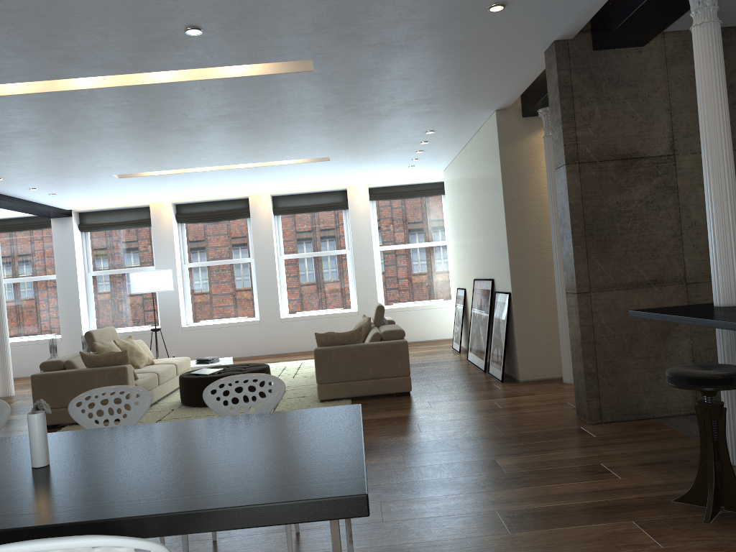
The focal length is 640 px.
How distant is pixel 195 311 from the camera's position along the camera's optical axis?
40.0 feet

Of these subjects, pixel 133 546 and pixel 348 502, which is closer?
pixel 133 546

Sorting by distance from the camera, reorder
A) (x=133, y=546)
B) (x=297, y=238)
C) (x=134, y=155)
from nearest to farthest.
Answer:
(x=133, y=546), (x=134, y=155), (x=297, y=238)

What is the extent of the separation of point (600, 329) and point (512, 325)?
84.5 inches

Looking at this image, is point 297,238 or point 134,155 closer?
point 134,155

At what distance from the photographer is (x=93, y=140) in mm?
6776

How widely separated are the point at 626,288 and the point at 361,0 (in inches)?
115

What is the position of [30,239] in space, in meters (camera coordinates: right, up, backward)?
(-6.44, 0.69, -12.17)

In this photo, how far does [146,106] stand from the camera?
5719 mm

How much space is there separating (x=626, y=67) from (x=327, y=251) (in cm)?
794

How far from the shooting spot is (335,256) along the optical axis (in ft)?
40.3

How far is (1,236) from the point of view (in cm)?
1216

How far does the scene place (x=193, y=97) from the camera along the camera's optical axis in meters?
5.59

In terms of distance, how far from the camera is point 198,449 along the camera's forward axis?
2.28 m

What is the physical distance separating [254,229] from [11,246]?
471 centimetres

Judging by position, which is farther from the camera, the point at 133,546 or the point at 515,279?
the point at 515,279

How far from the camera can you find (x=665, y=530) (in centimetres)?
296

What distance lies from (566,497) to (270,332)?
893 cm

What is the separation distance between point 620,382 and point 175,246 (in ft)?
29.6

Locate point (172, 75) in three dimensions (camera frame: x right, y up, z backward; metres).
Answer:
(-1.58, 1.61, -5.14)

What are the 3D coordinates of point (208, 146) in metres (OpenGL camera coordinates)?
(-1.89, 1.53, -7.56)

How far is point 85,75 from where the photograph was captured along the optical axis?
4.80 metres

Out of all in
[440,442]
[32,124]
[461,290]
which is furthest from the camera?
[461,290]
